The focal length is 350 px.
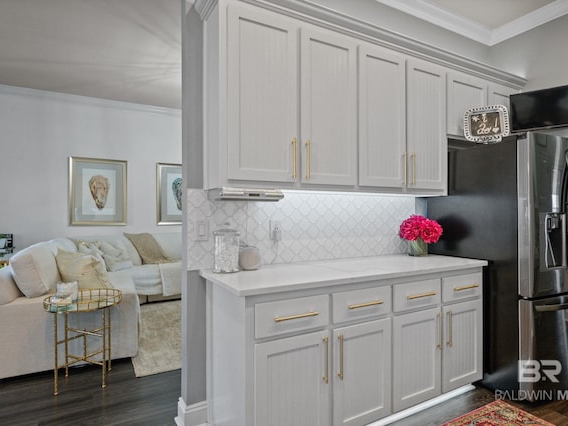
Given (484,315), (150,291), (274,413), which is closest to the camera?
(274,413)

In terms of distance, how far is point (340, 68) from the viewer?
229cm

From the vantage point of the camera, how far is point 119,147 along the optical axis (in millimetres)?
5607

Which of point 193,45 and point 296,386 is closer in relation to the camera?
point 296,386

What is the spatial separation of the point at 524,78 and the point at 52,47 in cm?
472

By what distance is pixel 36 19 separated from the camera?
3.21 meters

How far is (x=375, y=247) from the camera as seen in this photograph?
293 centimetres

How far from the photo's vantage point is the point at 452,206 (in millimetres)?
2847

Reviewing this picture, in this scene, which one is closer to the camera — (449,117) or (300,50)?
(300,50)

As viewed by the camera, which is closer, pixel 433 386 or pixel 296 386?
pixel 296 386

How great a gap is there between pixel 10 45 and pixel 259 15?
316 centimetres

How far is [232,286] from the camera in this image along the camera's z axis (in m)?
1.70

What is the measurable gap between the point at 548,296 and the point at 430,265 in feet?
2.83

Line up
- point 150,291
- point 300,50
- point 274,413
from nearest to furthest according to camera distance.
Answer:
point 274,413, point 300,50, point 150,291

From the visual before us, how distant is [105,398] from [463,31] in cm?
445

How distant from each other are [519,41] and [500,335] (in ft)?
9.34

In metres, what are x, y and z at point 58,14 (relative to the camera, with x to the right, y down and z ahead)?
(-1.93, -1.70, 3.11)

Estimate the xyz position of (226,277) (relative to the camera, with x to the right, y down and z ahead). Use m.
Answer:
(-0.31, 0.35, 1.96)

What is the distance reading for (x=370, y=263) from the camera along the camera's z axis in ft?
8.17

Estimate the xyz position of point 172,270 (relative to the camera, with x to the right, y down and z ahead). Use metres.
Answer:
(-1.58, 0.82, 5.11)

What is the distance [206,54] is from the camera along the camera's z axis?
219 centimetres

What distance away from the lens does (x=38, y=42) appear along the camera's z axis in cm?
361

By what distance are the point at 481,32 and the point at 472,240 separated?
232cm
